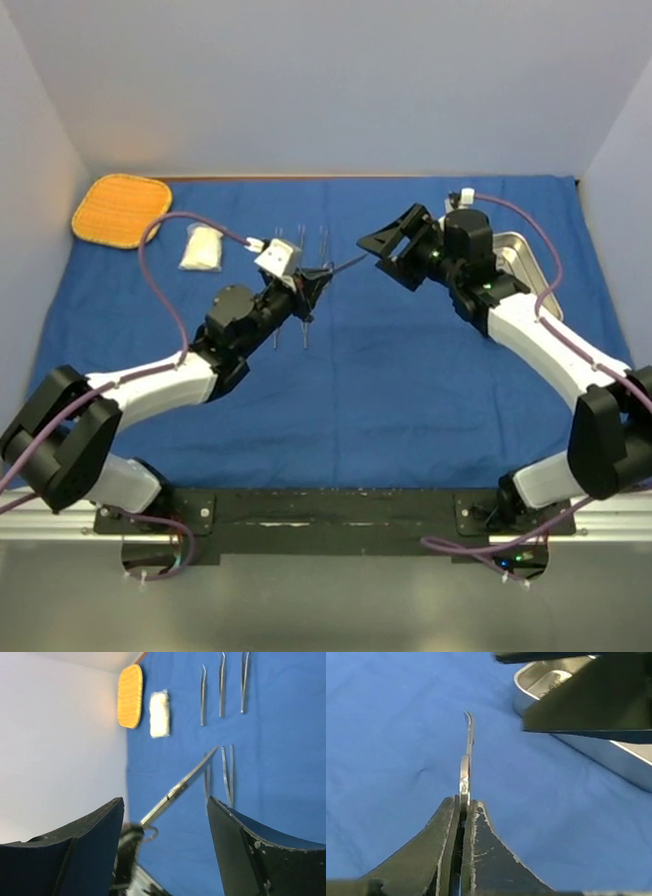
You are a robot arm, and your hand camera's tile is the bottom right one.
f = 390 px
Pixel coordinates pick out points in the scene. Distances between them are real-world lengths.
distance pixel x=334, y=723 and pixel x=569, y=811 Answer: 0.284 metres
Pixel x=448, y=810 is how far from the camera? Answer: 0.130 metres
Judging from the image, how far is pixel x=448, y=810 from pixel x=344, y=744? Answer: 0.334 metres
